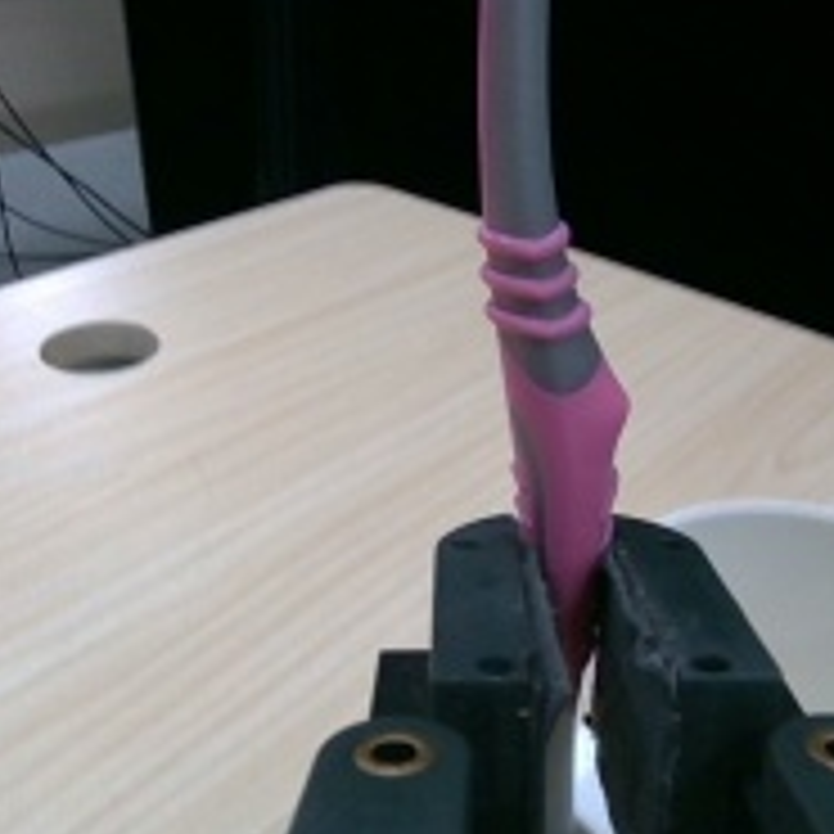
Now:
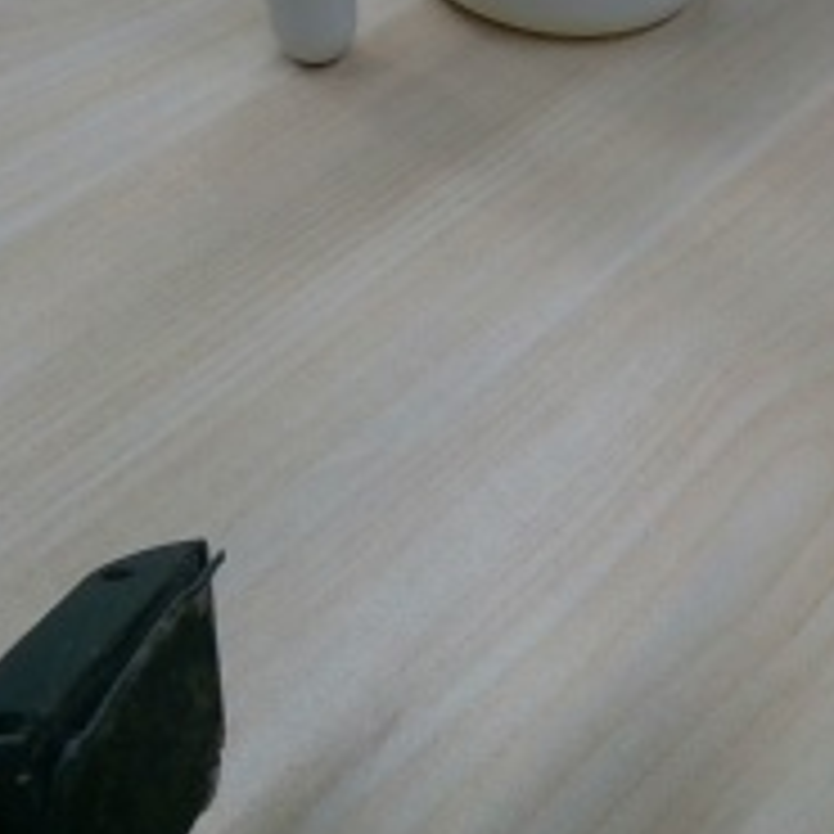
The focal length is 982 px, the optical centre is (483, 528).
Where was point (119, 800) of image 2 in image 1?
on the gripper
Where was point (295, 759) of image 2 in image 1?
out of view
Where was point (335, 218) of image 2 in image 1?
out of view
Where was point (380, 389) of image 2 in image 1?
out of view
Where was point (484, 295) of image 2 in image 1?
out of view
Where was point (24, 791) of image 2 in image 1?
on the gripper
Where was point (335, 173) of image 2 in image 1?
out of view
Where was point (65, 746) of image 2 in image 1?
on the gripper
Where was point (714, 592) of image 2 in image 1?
out of view
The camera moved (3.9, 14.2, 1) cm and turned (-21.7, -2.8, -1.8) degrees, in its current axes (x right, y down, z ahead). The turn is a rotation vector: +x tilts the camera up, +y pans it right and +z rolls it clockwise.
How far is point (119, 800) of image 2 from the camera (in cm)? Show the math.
Same point in image 1: it moves with the camera, so can't triangulate
Depth ≈ 7.3 cm
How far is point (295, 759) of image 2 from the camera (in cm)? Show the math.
Same point in image 1: out of view, so can't triangulate
Depth ≈ 12.5 cm
